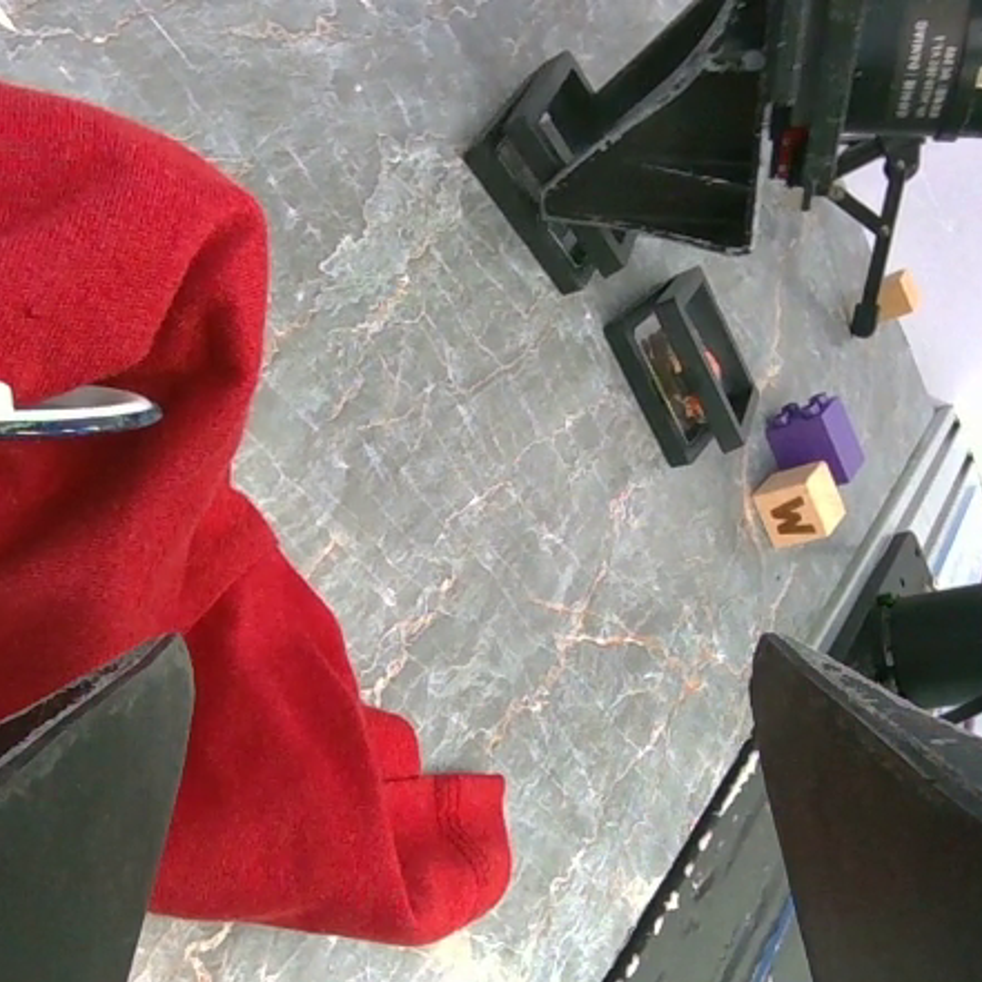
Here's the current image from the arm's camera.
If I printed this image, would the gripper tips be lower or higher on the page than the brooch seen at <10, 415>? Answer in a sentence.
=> The gripper tips are lower in the image.
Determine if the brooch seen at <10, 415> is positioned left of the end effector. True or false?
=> true
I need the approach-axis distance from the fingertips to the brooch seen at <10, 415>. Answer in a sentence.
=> That'd be 0.9cm.
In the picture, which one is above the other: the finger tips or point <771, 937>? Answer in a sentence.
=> The finger tips appear above point <771, 937> in the picture.
